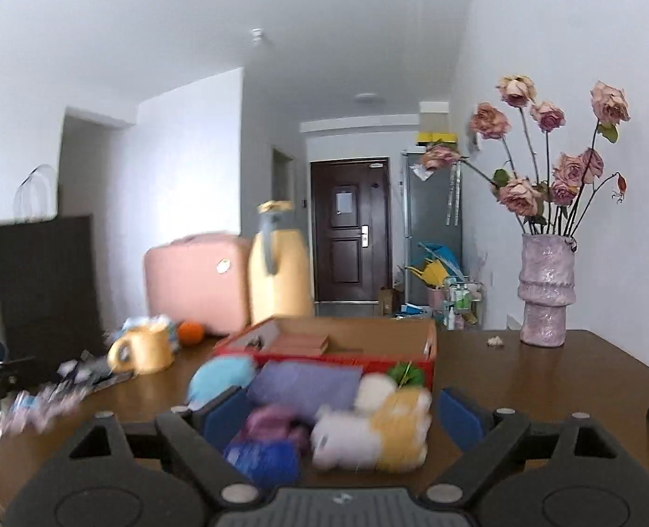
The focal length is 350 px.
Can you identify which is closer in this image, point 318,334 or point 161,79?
point 318,334

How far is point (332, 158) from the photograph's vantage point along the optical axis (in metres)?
5.078

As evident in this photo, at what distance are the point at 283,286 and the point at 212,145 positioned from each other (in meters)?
2.816

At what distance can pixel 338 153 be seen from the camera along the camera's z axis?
5059mm

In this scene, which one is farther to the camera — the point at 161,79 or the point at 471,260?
the point at 161,79

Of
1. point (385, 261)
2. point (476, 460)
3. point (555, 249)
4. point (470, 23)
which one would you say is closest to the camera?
point (476, 460)

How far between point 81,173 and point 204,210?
2100 millimetres

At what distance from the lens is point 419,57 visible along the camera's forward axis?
2.717m

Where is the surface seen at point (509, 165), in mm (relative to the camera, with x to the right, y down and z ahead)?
(906, -514, 1511)

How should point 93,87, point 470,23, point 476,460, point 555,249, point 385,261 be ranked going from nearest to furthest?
point 476,460 → point 555,249 → point 470,23 → point 93,87 → point 385,261

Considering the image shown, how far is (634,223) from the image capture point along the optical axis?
51.9 cm

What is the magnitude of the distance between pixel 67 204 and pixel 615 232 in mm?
5105

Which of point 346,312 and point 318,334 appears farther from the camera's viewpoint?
point 346,312

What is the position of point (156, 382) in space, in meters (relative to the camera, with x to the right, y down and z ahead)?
(-0.304, 0.202, 0.543)

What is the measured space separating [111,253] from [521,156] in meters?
3.955

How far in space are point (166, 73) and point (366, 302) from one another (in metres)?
4.020

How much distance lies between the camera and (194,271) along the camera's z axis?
0.807 metres

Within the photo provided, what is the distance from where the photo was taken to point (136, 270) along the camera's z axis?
338.9cm

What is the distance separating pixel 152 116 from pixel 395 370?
3879 millimetres

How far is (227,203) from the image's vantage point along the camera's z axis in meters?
3.086

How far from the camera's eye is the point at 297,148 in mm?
4758

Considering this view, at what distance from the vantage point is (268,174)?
3734 mm

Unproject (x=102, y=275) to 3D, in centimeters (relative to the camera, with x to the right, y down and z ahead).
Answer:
(-263.6, 6.3, 352.9)
